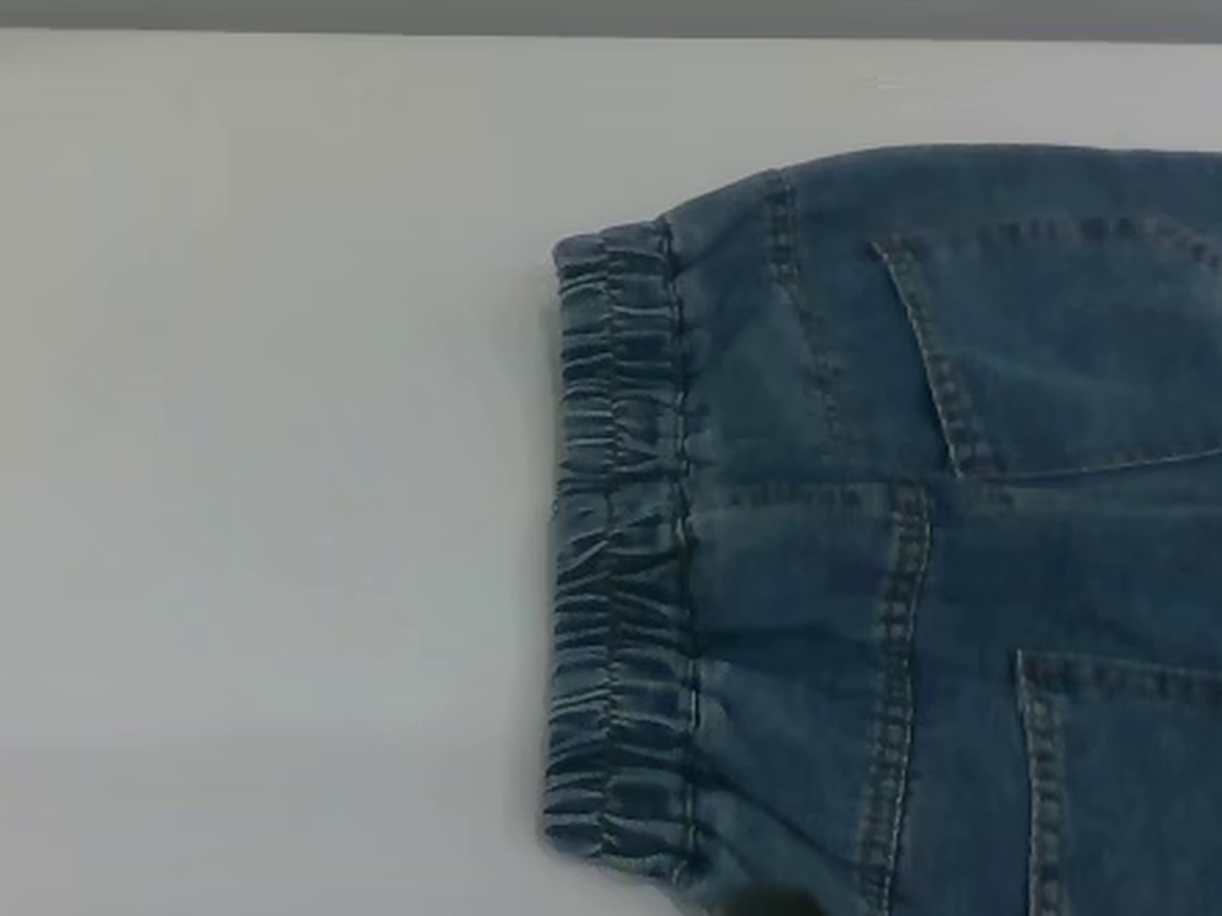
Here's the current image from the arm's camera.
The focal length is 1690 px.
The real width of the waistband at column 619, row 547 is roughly 1.6 inches.
